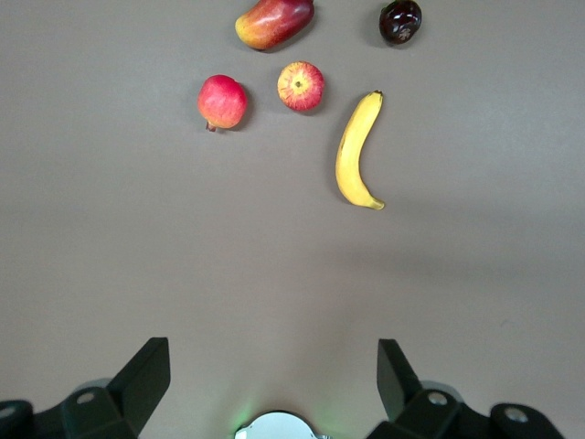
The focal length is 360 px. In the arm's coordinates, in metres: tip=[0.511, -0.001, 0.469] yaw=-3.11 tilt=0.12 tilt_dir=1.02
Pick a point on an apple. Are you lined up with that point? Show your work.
Apple: pixel (301, 87)
Going straight down, the gripper lands at: (307, 208)
Offset right in the picture ~ -0.003 m
Offset up in the picture ~ 0.193 m
Picture right, in the arm's axes = (cos(yaw), sin(yaw)) = (cos(-3.11), sin(-3.11)) = (-1.000, -0.032)
Picture up, in the arm's axes = (-sin(yaw), cos(yaw)) = (0.032, -1.000)
Move = offset right * picture right + offset up * picture up = -0.003 * (-1.000, -0.032) + 0.193 * (0.032, -1.000) = (0.009, -0.193) m
New position = tip + move = (0.511, -0.001) + (0.009, -0.193) = (0.520, -0.194) m
Distance to move = sqrt(0.009**2 + (-0.193)**2) = 0.193 m
Lined up (within 0.02 m)? 0.193 >= 0.02, so no
